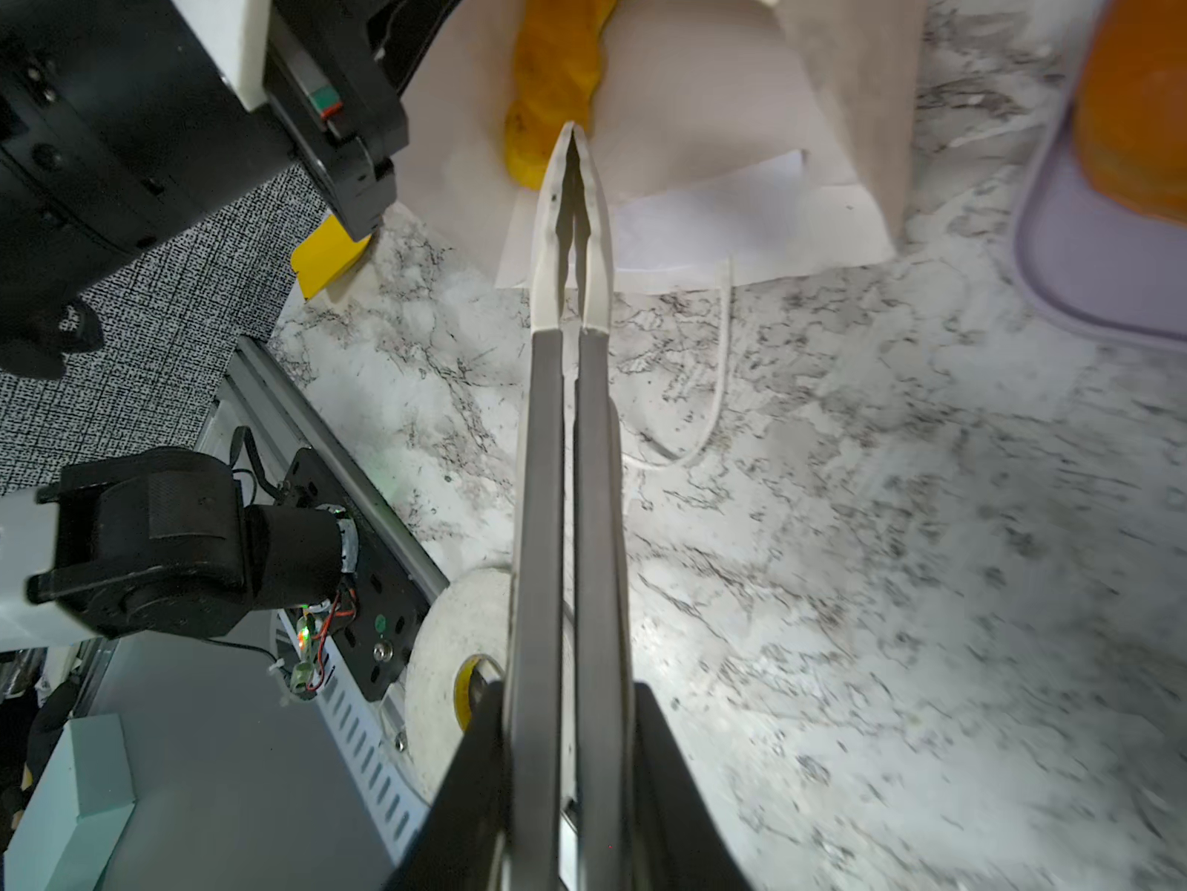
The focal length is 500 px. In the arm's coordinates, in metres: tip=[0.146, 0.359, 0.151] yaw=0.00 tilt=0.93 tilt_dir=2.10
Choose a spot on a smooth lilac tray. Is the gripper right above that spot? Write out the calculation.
Smooth lilac tray: pixel (1137, 280)
Where the gripper would land: (760, 647)
Offset right in the image ≈ 0.133 m
Offset up in the image ≈ 0.110 m
Image right, in the arm's axes = (cos(yaw), sin(yaw)) = (cos(0.00), sin(0.00)) = (1.000, 0.000)
Image up, in the arm's axes = (-sin(yaw), cos(yaw)) = (0.000, 1.000)
Move = offset right × image right + offset up × image up = 0.133 × (1.000, 0.000) + 0.110 × (0.000, 1.000) = (0.133, 0.110) m
New position = tip + move = (0.146, 0.359) + (0.133, 0.110) = (0.279, 0.469) m
Length of the move = √(0.133² + 0.110²) = 0.173 m
Lined up (within 0.02 m)? 0.173 ≥ 0.02, so no
